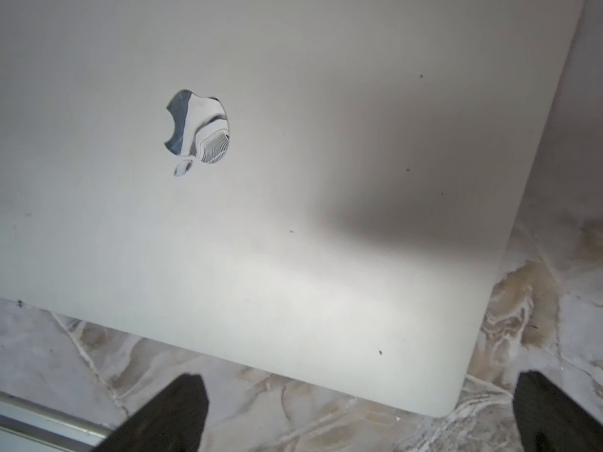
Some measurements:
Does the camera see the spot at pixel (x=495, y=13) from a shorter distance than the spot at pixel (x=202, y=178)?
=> Yep
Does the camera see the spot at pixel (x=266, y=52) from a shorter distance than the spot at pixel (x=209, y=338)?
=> Yep
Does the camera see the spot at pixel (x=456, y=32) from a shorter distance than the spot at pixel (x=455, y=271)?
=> Yep
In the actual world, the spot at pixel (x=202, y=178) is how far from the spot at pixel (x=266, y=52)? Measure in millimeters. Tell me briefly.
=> Close to 66 mm.
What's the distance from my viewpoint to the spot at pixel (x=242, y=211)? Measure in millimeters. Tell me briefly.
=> 177 mm.
